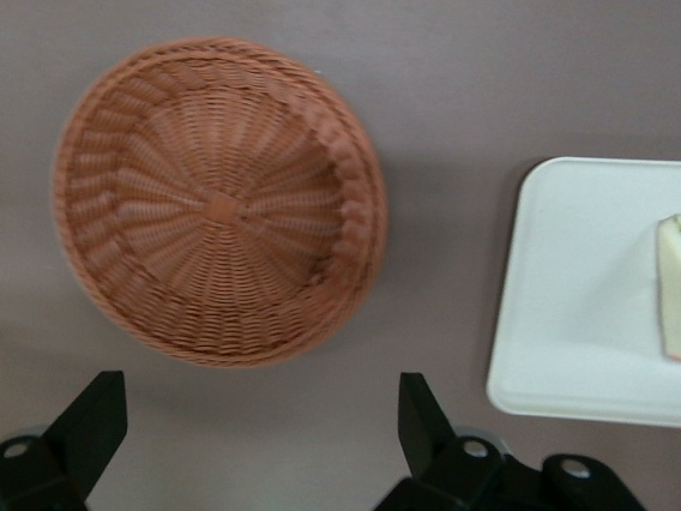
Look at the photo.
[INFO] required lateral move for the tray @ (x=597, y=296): right
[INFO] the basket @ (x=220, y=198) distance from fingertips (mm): 293
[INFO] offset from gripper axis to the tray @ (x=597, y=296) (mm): 298 right, 58 down
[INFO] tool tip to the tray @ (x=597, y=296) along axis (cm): 27.1
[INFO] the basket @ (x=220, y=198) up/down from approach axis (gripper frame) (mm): 35 up
